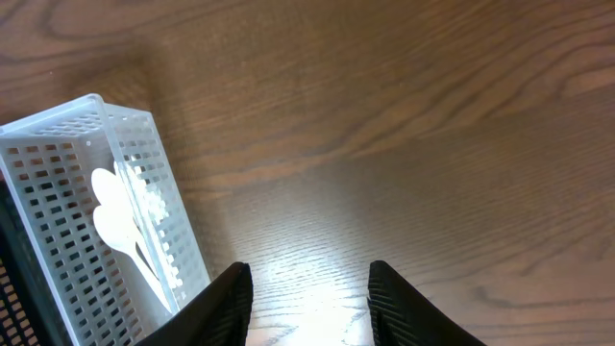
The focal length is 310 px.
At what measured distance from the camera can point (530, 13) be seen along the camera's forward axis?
30.3 cm

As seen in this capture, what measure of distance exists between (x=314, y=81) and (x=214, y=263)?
0.805 feet

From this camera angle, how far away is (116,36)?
0.35 meters

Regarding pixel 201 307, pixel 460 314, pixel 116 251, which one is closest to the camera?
pixel 201 307

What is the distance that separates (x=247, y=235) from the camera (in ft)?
1.21

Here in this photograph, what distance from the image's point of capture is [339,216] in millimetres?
354

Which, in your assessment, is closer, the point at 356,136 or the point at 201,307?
the point at 201,307

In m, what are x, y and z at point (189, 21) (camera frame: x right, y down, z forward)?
(-0.126, -0.164, 0.340)

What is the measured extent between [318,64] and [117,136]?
210mm

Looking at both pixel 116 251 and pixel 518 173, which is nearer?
pixel 518 173

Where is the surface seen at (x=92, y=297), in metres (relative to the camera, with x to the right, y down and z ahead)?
(-0.235, 0.140, 0.343)

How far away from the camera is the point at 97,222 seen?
36.1 cm

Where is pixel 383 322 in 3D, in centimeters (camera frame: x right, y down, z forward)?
(2.0, 3.9, 8.0)

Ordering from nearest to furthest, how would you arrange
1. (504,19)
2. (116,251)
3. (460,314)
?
(504,19), (460,314), (116,251)

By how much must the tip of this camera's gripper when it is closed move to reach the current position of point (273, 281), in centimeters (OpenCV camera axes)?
(-3.7, 9.7, 28.0)

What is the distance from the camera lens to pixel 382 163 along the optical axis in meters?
0.34

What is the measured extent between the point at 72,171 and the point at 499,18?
1.606ft

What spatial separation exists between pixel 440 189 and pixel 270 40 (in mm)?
244

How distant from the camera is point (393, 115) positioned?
0.33 m

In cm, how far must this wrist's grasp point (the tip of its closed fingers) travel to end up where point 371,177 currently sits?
26.1

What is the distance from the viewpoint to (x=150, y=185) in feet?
1.04

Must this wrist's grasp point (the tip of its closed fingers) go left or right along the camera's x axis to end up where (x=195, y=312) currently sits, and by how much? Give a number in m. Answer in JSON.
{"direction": "left", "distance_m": 0.022}

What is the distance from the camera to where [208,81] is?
0.35 meters

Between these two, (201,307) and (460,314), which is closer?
(201,307)

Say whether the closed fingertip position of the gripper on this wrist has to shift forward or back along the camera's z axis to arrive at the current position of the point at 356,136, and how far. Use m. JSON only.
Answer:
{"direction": "forward", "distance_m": 0.244}

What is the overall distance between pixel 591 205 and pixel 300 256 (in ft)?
1.03

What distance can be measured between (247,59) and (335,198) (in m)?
0.18
